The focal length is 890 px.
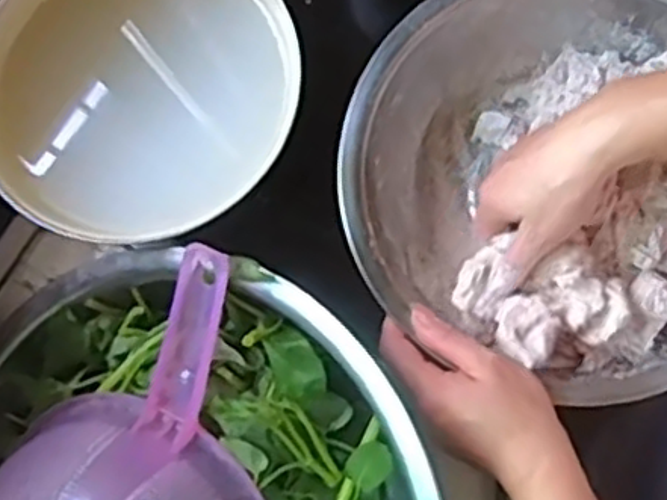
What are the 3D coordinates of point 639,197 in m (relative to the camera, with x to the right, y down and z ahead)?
(0.189, -0.032, 0.535)

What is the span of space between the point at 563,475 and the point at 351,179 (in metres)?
0.214

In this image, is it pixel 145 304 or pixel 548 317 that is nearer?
pixel 548 317

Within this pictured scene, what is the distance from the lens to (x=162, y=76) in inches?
23.84

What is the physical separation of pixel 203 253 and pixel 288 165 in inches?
8.66

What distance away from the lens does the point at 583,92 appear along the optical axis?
1.904 ft

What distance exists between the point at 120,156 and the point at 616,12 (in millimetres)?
350

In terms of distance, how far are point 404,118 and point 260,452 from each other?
9.78 inches

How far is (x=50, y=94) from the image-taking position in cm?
58.0

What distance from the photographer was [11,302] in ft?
2.143

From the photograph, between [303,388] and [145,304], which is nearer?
[303,388]

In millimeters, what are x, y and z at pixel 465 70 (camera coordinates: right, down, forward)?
(95, -130, 630)

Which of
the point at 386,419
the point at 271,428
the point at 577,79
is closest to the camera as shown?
the point at 386,419

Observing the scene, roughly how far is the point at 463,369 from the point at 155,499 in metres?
0.186

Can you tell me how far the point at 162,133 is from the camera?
0.614 meters

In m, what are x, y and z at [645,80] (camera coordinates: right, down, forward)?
(0.162, -0.088, 0.445)

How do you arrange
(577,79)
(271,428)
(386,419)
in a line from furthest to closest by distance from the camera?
(577,79) > (271,428) > (386,419)

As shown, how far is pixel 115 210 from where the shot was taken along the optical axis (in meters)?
0.617

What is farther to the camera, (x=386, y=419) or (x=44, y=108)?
(x=44, y=108)

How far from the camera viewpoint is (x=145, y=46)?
1.949 feet

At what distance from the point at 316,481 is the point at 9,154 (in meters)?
0.276

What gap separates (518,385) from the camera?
0.498 m

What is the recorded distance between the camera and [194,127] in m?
0.618
